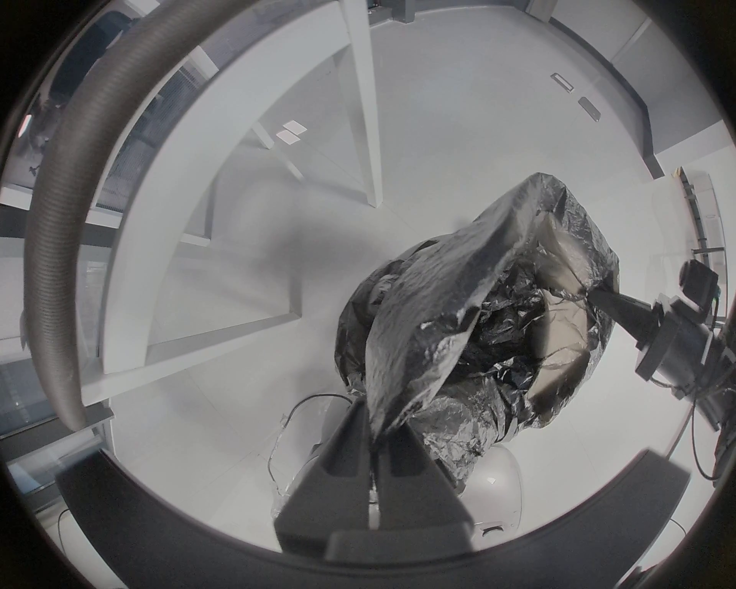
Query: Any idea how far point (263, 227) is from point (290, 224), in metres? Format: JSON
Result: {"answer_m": 0.079}
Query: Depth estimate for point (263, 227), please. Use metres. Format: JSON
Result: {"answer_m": 0.458}
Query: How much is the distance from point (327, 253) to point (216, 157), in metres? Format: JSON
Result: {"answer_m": 0.361}
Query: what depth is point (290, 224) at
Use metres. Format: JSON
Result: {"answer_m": 0.451}
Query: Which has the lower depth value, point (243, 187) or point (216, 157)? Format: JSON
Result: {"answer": "point (216, 157)"}
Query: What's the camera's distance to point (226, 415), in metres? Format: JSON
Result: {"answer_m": 0.495}
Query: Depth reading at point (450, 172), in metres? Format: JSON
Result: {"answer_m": 0.412}
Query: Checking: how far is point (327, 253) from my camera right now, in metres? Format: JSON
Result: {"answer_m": 0.446}
